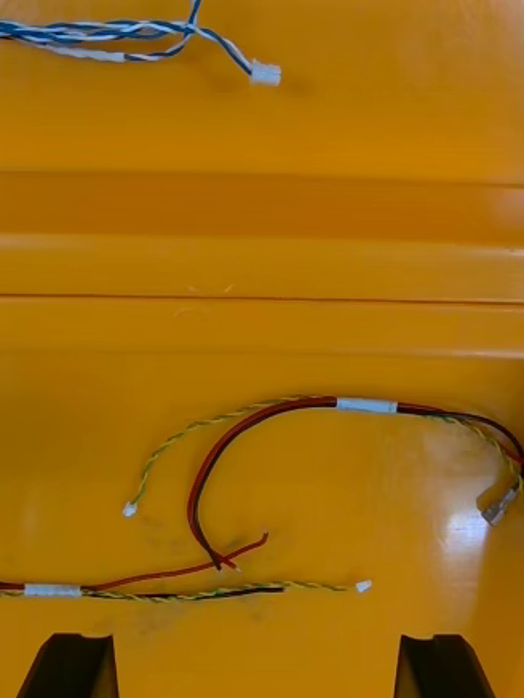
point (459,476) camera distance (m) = 0.256
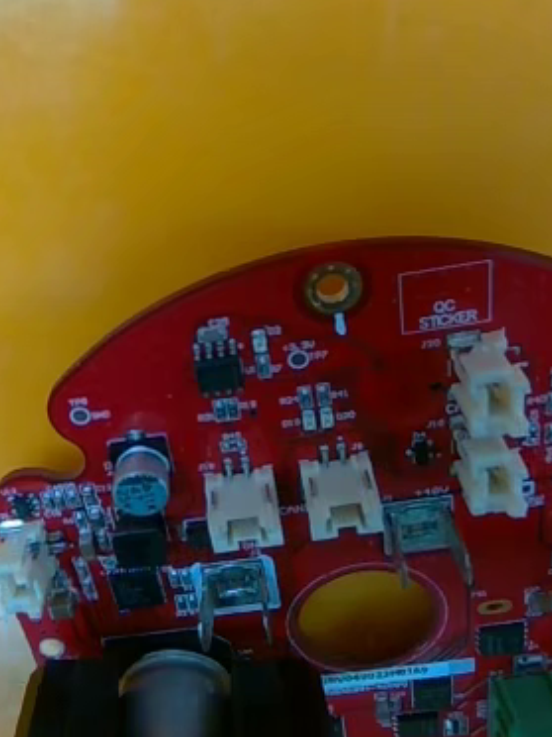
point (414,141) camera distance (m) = 0.091
